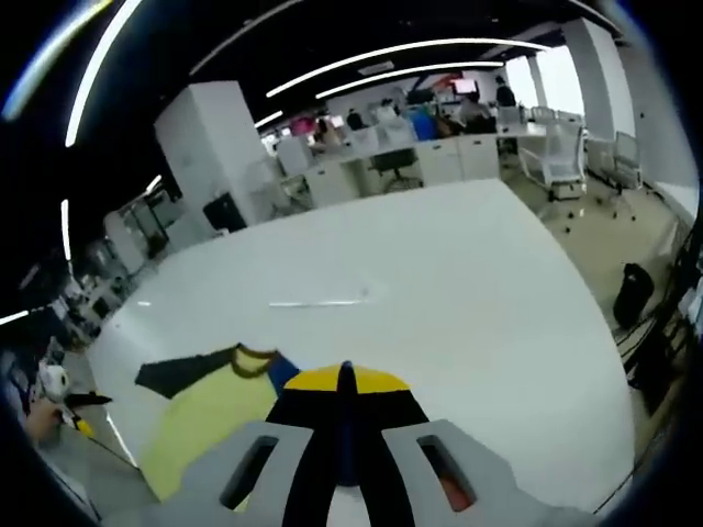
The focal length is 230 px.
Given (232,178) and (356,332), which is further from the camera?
(232,178)

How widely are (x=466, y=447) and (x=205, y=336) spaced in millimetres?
680

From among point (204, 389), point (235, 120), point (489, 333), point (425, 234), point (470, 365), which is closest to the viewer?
point (470, 365)

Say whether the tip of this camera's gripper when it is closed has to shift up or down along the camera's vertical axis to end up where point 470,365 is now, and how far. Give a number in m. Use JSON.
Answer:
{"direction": "down", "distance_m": 0.095}

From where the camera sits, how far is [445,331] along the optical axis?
14.01 inches

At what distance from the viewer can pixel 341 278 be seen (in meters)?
0.575

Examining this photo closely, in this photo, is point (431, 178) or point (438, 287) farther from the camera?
point (431, 178)

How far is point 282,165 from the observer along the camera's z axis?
8.395 feet

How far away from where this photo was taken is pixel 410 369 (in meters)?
0.323

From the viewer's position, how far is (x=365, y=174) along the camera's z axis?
2.978 metres

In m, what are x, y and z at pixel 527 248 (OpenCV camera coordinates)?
(0.422, -0.036, 0.426)

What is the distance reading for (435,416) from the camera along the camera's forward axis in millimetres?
248

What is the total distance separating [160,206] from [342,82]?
627.5cm

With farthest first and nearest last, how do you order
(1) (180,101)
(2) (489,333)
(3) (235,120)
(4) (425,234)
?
(3) (235,120) > (1) (180,101) > (4) (425,234) > (2) (489,333)

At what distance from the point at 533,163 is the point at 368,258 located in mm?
1782

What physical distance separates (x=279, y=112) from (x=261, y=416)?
7699mm

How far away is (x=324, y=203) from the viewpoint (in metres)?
2.494

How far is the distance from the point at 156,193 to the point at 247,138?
4407mm

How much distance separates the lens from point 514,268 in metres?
0.399

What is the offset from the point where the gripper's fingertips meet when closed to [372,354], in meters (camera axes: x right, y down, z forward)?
(0.032, 0.096, 0.243)

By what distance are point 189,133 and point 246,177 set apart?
1.085m

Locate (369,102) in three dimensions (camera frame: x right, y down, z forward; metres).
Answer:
(0.684, -4.971, 5.909)

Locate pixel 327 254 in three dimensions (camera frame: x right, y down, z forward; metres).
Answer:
(-0.058, -0.030, 0.698)

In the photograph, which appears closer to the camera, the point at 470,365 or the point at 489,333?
the point at 470,365

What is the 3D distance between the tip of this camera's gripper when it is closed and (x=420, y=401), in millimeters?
221

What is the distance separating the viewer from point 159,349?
55.9cm

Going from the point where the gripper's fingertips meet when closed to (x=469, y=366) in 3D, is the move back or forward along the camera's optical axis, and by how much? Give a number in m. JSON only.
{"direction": "forward", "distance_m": 0.161}
